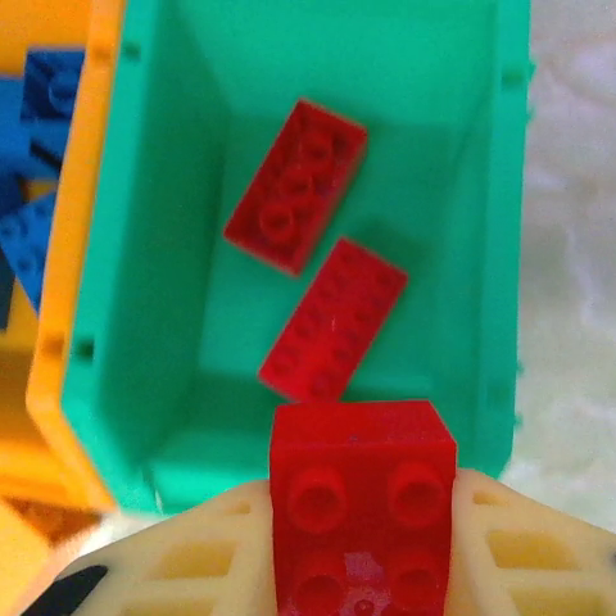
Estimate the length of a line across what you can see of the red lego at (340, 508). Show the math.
True size ≈ 2.8 cm
Opposite edges: (273, 508), (451, 508)
Apparent size = 451 - 273 = 178 px
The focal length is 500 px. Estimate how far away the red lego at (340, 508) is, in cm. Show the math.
Depth = focal length · true size / apparent size = 500 · 2.8 / 178 = 7.9 cm
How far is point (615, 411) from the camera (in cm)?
20.4
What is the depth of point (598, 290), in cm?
21.0
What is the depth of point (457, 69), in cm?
17.6
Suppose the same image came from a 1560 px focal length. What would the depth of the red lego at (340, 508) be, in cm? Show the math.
Depth = focal length · true size / apparent size = 1560 · 2.8 / 178 = 24.5 cm
